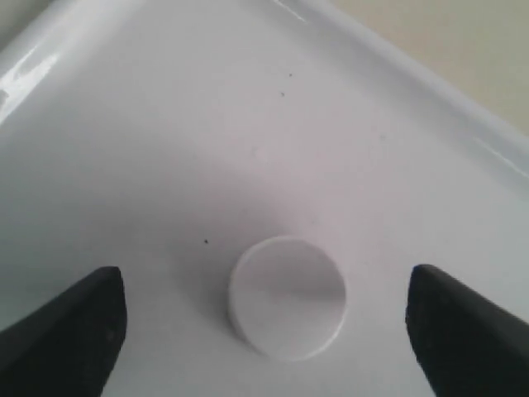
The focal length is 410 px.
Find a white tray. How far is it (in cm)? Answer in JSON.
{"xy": [178, 124], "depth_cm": 16.1}
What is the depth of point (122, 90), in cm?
16.2
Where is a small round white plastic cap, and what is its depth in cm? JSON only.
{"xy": [287, 285], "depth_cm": 14.3}
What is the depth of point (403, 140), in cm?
17.2
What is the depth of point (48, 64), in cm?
16.0
